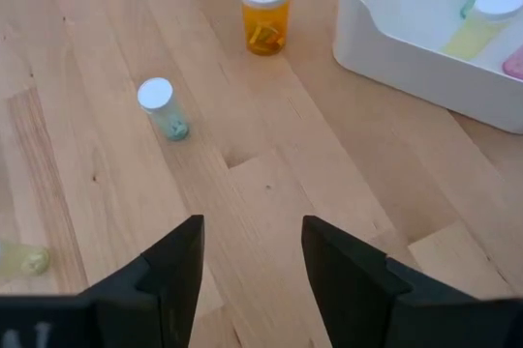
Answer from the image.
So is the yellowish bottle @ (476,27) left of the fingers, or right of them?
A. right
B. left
A

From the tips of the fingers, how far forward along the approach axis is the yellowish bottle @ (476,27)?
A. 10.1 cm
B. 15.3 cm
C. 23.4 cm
B

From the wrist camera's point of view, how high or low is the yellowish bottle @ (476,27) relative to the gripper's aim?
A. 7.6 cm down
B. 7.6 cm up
B

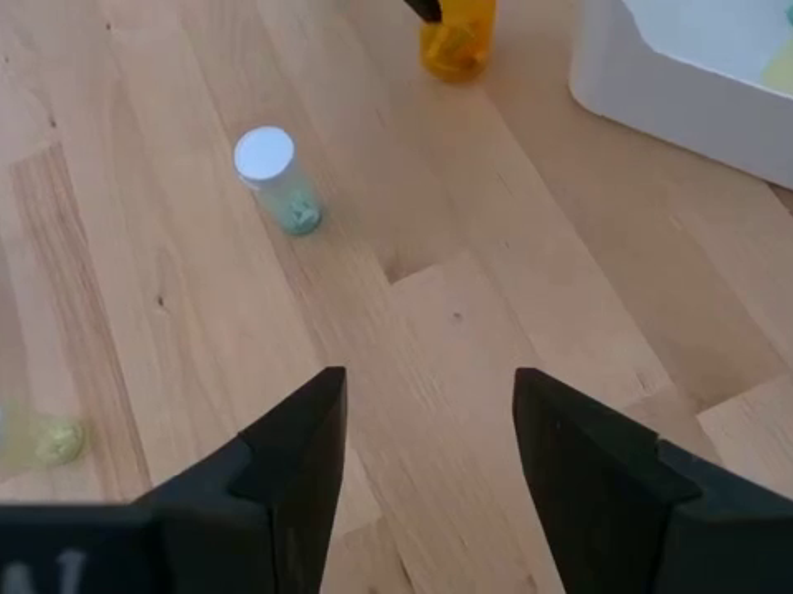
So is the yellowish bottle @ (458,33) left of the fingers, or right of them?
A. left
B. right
B

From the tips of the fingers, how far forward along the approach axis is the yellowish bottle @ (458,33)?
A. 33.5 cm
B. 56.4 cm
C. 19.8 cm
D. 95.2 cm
C

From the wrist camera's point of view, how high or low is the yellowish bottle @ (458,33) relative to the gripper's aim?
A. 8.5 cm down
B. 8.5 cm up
B

